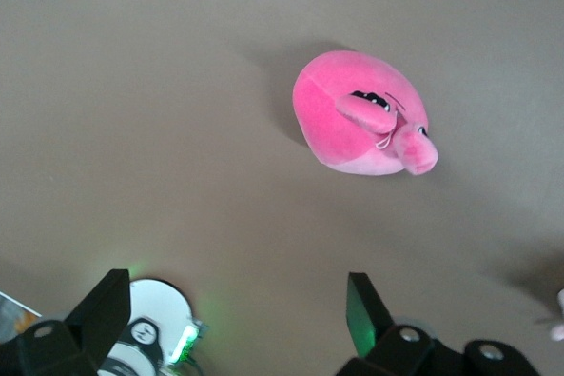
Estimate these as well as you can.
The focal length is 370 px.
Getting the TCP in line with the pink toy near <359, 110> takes 10 centimeters to the right and 9 centimeters up.
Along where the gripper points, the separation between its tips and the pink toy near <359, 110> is 20 centimeters.
